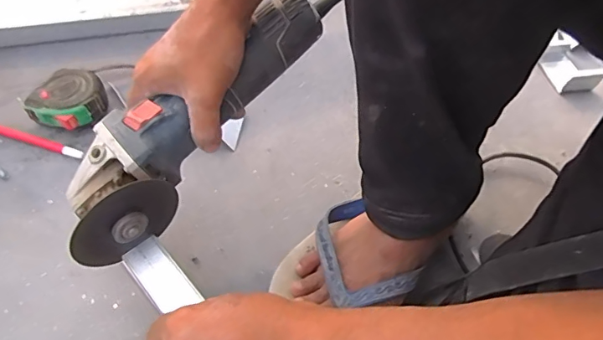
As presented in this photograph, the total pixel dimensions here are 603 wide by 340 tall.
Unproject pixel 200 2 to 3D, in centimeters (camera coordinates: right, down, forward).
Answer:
(-7.8, -12.8, 36.9)

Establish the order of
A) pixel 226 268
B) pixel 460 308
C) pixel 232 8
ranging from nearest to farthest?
pixel 460 308, pixel 232 8, pixel 226 268

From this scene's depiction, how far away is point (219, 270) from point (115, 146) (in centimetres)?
17.4

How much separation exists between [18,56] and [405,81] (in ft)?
1.88

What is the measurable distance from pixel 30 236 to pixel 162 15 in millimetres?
353

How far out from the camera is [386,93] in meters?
0.31

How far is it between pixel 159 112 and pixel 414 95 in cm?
20.5

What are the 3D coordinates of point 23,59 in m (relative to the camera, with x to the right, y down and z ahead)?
(-0.376, -0.150, 0.645)

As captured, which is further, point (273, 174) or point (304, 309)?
point (273, 174)

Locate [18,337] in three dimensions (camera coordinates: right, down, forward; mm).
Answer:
(-252, 148, 426)

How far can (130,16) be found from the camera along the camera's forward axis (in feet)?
2.17

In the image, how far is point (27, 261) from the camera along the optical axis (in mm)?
468

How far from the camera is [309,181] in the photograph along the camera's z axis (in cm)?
56.4

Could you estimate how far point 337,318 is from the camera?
303 mm

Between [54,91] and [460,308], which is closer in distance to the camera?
[460,308]

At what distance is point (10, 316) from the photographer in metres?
0.43

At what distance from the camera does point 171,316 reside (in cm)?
36.7

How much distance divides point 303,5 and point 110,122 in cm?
19.4

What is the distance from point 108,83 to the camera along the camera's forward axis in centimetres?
62.1

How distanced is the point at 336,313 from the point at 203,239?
23.8 cm

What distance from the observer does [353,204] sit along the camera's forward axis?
535 mm

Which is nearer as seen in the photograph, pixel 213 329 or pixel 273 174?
pixel 213 329

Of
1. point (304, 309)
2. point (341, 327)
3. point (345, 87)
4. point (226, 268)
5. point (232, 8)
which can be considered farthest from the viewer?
point (345, 87)
